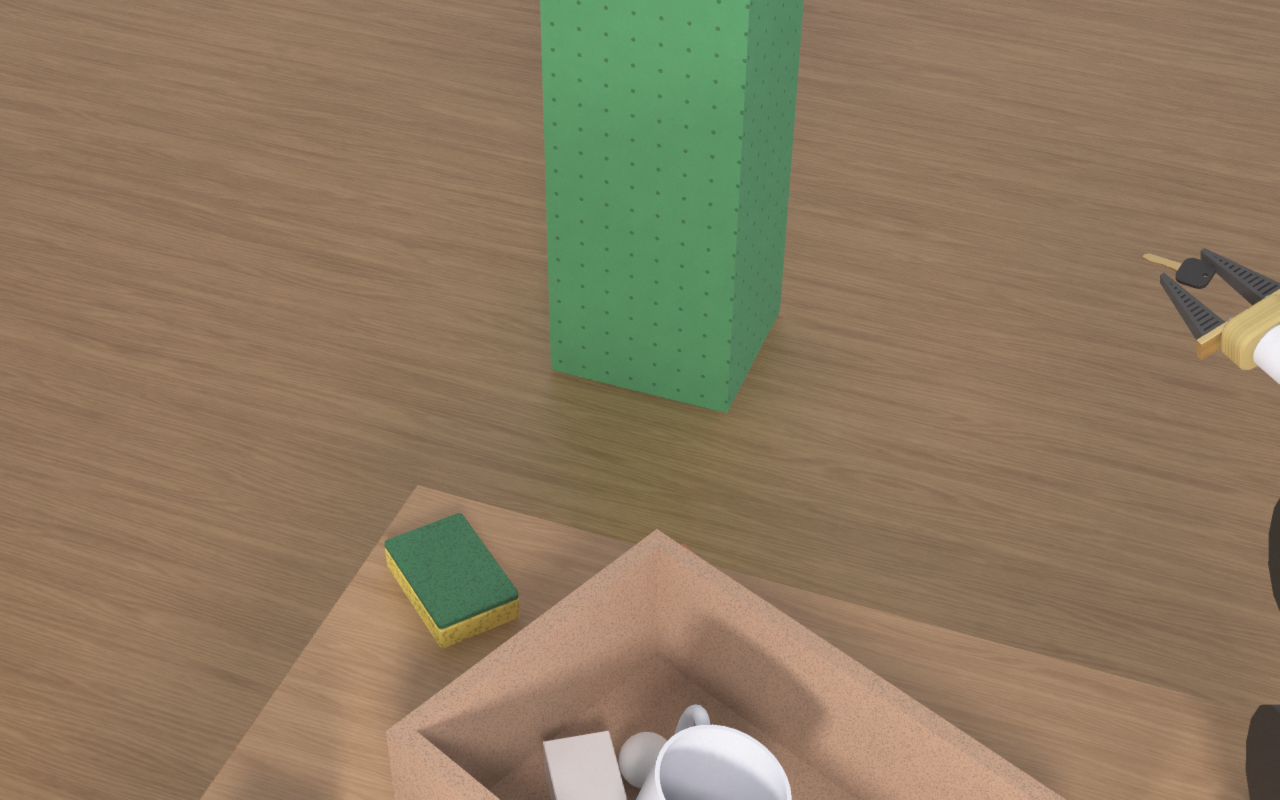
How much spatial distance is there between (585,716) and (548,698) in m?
0.059

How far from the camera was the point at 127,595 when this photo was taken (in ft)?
7.807

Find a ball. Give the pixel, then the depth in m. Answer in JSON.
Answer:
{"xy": [639, 756], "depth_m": 1.231}

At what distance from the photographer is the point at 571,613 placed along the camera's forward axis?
1225 millimetres

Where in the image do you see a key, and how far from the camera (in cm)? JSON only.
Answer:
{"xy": [1187, 270], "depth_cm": 141.0}

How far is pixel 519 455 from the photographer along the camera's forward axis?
8.542ft

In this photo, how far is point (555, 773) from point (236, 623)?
1.217m

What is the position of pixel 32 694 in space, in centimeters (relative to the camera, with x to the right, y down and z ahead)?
(-77.7, 37.7, 224.6)

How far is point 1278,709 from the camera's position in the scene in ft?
3.625

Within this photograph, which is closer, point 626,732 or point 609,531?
point 626,732

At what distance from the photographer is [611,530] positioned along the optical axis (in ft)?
8.152

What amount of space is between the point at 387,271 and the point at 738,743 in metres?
1.917

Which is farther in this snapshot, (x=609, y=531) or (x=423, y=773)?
(x=609, y=531)

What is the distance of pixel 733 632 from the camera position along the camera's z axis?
1.258 m

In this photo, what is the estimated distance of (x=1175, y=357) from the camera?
9.176 feet

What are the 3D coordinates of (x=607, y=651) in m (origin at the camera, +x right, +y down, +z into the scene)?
(-0.024, 0.185, 1.289)

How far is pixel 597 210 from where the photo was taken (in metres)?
2.525

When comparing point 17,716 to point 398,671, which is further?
point 17,716

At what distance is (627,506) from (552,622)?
1.305 metres
